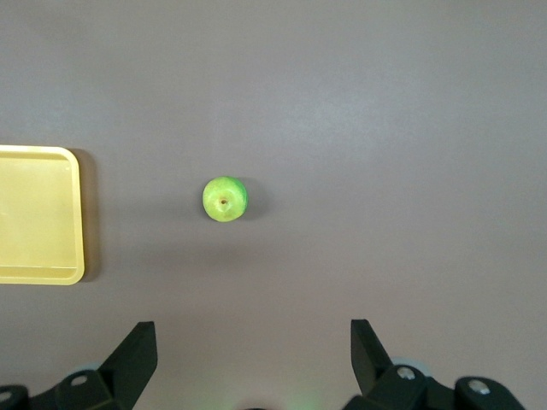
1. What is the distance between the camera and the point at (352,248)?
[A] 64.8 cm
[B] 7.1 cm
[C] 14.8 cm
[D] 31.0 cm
[A] 64.8 cm
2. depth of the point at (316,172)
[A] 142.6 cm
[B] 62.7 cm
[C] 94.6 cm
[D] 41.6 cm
[B] 62.7 cm
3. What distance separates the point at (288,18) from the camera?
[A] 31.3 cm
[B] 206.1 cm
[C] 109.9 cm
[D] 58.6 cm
[D] 58.6 cm
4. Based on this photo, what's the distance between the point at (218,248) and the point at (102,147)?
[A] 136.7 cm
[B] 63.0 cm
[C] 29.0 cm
[C] 29.0 cm
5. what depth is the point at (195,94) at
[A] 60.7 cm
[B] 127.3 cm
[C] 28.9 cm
[A] 60.7 cm
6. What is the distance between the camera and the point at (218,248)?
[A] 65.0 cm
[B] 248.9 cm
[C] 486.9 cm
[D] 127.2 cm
[A] 65.0 cm
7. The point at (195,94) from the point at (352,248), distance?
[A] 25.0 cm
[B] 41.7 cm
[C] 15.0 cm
[B] 41.7 cm
